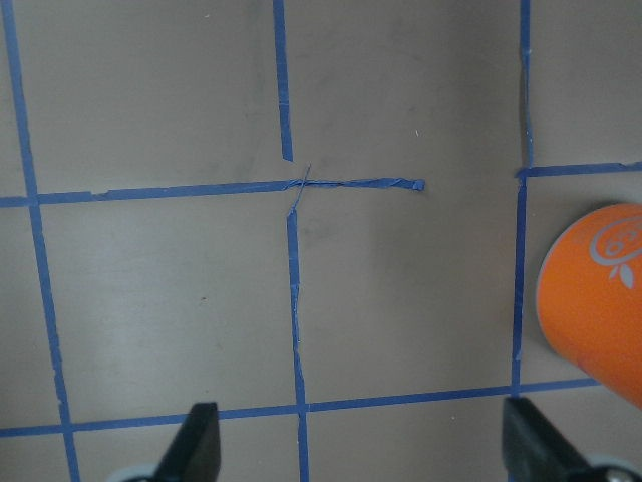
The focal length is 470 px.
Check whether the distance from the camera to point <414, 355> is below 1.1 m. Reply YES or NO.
YES
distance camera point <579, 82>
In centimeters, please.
46.5 cm
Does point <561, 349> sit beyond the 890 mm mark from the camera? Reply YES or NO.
NO
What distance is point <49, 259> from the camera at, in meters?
0.451 m
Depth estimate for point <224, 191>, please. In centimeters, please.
45.4 cm
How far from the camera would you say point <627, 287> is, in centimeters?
36.8 cm
